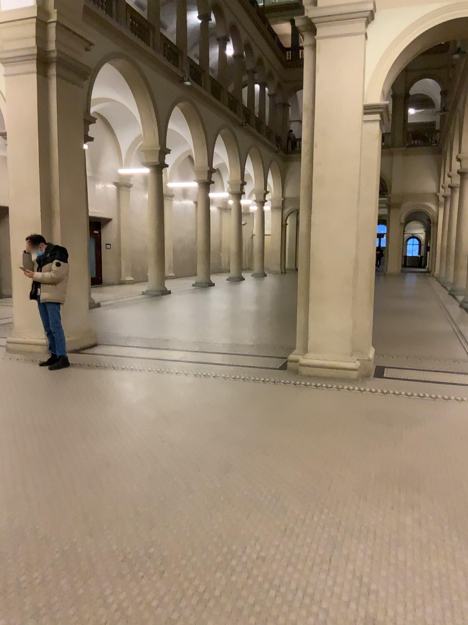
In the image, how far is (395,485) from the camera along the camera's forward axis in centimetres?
339

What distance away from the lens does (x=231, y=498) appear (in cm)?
321

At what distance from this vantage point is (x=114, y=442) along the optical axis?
4094mm

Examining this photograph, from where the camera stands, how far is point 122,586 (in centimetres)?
237

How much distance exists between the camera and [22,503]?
10.2ft

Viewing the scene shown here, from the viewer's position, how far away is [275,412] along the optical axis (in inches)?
192

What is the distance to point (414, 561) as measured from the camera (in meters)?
2.58

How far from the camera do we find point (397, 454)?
12.8 feet

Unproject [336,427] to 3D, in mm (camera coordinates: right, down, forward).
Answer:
(893, 1050, 4477)

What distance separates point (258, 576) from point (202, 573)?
27 centimetres

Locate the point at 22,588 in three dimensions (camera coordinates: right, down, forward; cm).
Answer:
(-96, 128, 236)

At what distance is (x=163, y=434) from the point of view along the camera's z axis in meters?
4.27

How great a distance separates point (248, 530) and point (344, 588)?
2.10ft

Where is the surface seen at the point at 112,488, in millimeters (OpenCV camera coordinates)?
(-773, 1166, 3312)

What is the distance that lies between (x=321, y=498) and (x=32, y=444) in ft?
7.41
